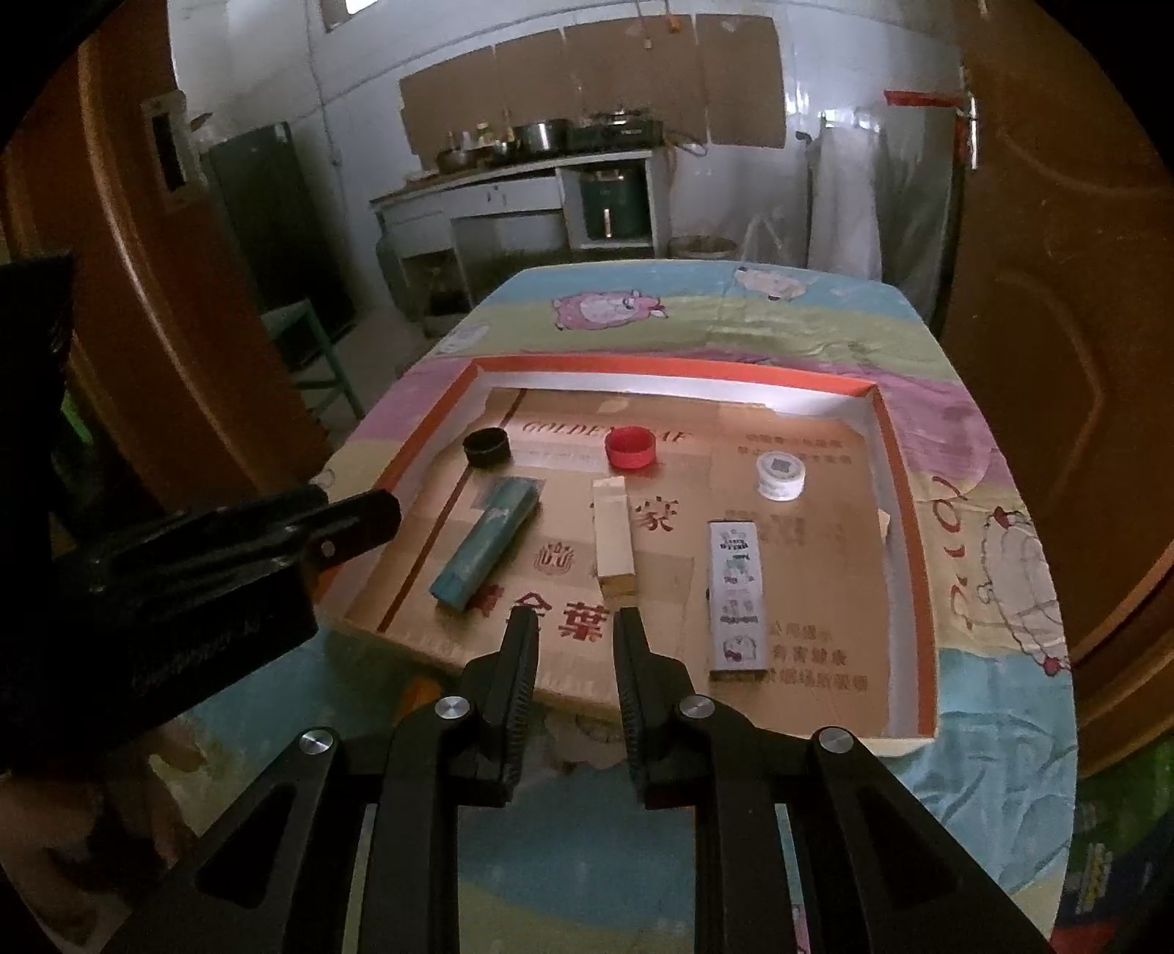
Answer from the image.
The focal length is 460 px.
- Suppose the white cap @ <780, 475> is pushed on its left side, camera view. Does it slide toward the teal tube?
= no
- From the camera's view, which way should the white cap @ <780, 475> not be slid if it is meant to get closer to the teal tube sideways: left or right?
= right
